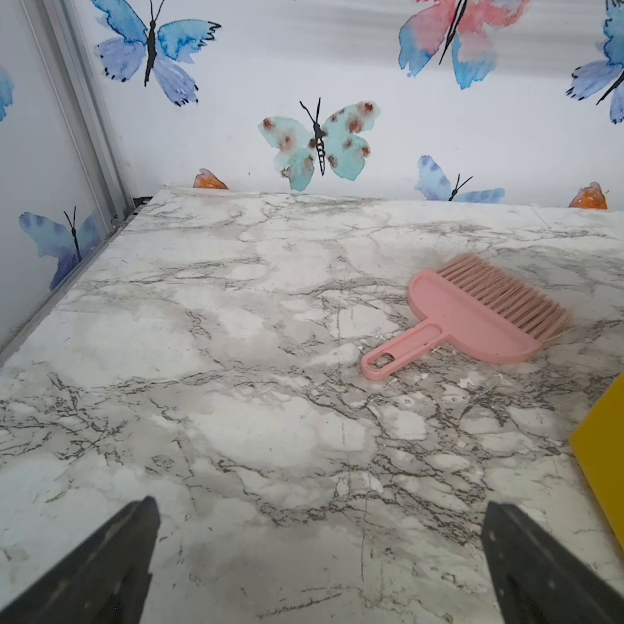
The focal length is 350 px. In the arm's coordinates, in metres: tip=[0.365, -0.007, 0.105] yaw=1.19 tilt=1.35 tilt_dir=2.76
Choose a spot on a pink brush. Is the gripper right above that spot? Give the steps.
Pink brush: at (472, 317)
Where the gripper would land: (312, 615)
Gap right in the picture: about 0.130 m
Gap up in the picture: about 0.184 m
Picture right, in the arm's axes = (cos(yaw), sin(yaw)) = (cos(1.19), sin(1.19)) = (0.372, 0.928)
Picture up, in the arm's axes = (-sin(yaw), cos(yaw)) = (-0.928, 0.372)
Move = gap right * picture right + gap up * picture up = 0.130 * (0.372, 0.928) + 0.184 * (-0.928, 0.372) = (-0.122, 0.189) m
Target = tip + move = (0.365, -0.007) + (-0.122, 0.189) = (0.243, 0.182) m
Length of the move = sqrt((-0.122)^2 + 0.189^2) = 0.225 m
Lined up (within 0.02 m)? 0.225 >= 0.02, so no
